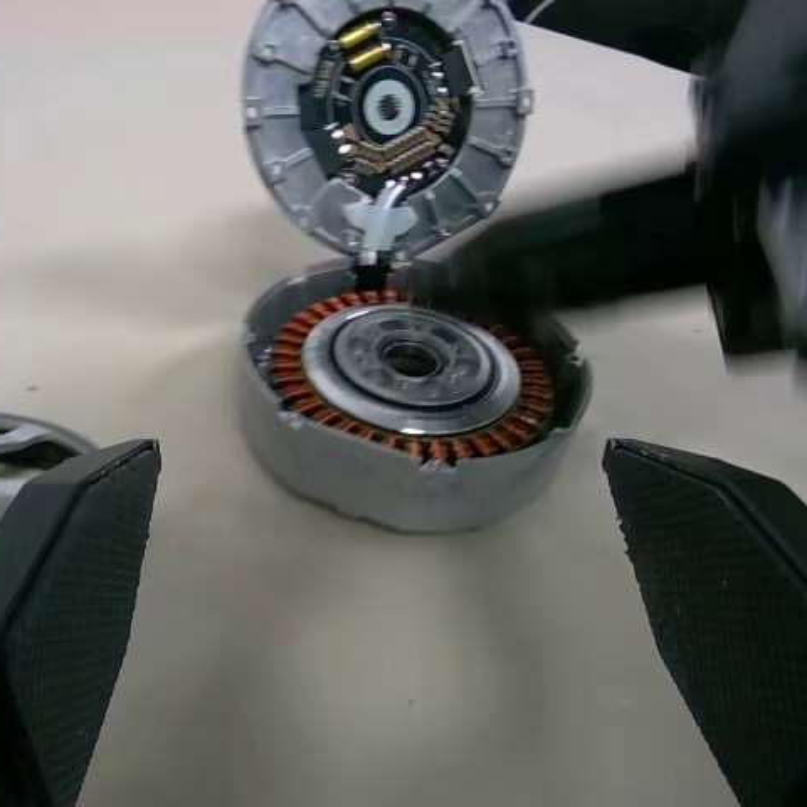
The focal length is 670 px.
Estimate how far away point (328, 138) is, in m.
0.20
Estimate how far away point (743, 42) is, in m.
0.12
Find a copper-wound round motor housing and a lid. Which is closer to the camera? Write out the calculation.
Copper-wound round motor housing: at (419, 478), depth ≈ 15.2 cm
Lid: at (385, 110), depth ≈ 20.4 cm
Compare the depths: 15.2 < 20.4
Closer to the camera: copper-wound round motor housing
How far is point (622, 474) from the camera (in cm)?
10.0
